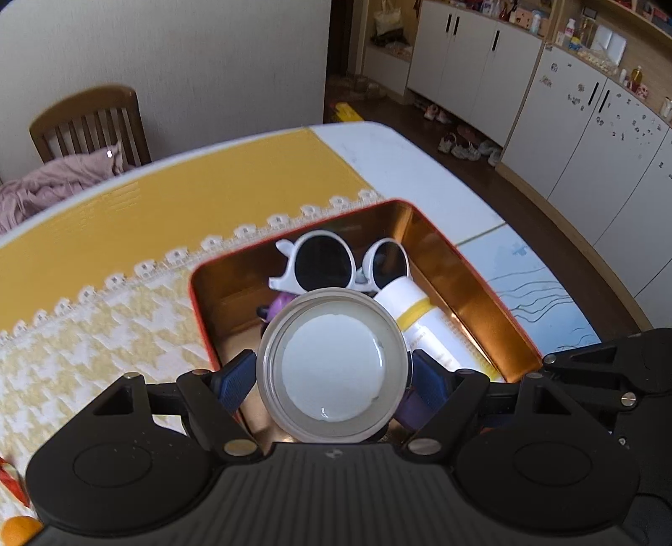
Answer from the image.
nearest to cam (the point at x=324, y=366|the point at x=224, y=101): point at x=324, y=366
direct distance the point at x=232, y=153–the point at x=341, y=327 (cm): 33
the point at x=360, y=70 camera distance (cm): 250
